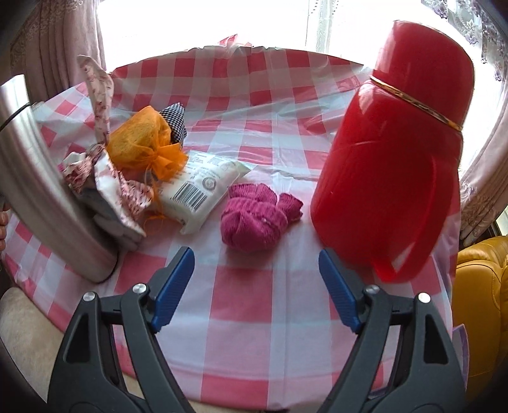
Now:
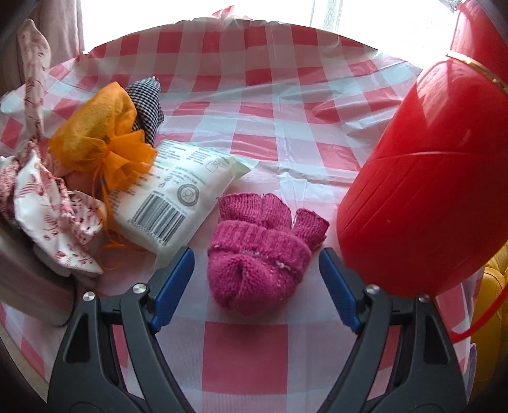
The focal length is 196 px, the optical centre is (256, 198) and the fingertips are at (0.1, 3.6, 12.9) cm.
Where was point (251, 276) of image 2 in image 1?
[245, 220]
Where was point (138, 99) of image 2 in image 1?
[170, 120]
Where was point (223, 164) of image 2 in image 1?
[232, 165]
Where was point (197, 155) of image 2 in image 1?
[214, 160]
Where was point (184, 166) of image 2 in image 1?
[206, 167]
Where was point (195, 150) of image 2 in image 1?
[212, 156]
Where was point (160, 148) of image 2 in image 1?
[188, 156]
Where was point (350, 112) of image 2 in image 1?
[334, 124]
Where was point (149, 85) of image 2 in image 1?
[176, 110]
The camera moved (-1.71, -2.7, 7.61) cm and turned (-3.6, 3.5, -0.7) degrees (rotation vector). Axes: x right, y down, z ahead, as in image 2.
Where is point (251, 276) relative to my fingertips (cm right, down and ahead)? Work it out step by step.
Match in image 1: (245, 220)
Lens distortion: small
With the camera's turn undone = (245, 220) rotated by (3.6, -3.5, 0.7) degrees = (233, 207)
Disparity in y = 207 - 276 = -69 px
Pixels from centre = 207 - 198 = 9 px
Depth = (focal length * move down - pixels from centre * move ahead) / disparity = (196 * (-2.7) - 9 * 7.61) / (-69) = (-529.2 - 68.49) / (-69) = -597.69 / (-69) = 8.7 cm
Right of the camera ≈ -0.2 cm
Down from the camera ≈ 3.7 cm
Offset = (right, down, depth) - fingertips = (-0.2, 3.7, 8.7) - (0.1, 3.6, 12.9) = (-0.3, 0.1, -4.2) cm
Would the fingertips close on that exact spot? maybe
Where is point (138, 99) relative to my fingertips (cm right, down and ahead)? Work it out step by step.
Match in image 1: (170, 120)
Lens distortion: too large to triangulate
Estimated depth ≈ 15.0 cm
Right of the camera ≈ -11.7 cm
Down from the camera ≈ -9.8 cm
Offset = (right, down, depth) - fingertips = (-11.7, -9.8, 15.0) - (0.1, 3.6, 12.9) = (-11.8, -13.4, 2.1) cm
Would the fingertips close on that exact spot? no
